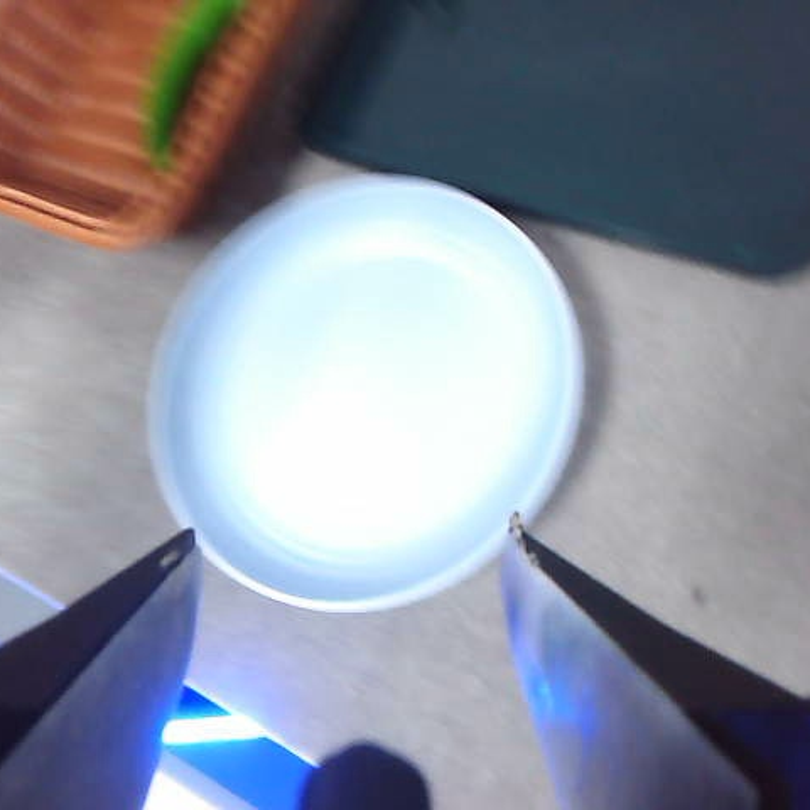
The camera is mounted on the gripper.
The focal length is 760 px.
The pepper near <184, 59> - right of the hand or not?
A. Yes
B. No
B
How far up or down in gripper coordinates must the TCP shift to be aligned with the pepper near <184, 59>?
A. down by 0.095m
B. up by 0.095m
B
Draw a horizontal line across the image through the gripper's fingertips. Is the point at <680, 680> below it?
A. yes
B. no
A
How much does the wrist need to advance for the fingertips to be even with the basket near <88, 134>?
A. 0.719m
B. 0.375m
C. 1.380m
B
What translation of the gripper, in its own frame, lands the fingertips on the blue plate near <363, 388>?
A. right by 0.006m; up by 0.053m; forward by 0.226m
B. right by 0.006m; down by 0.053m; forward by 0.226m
B
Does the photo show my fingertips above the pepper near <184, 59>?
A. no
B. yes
A
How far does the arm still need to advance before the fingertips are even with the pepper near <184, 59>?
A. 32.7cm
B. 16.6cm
A
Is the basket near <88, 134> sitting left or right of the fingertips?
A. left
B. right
A
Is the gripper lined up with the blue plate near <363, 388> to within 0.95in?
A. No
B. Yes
A
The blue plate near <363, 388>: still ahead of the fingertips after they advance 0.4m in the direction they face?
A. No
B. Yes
A
